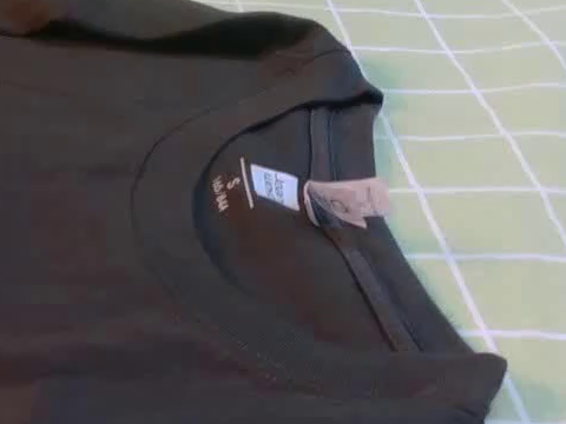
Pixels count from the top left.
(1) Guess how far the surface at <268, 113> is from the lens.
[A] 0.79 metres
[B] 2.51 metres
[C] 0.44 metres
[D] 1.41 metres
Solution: [C] 0.44 metres
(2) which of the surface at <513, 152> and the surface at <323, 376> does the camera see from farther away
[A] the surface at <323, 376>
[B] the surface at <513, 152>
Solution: [B] the surface at <513, 152>
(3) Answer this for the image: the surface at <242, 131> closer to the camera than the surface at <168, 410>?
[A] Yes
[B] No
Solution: [B] No
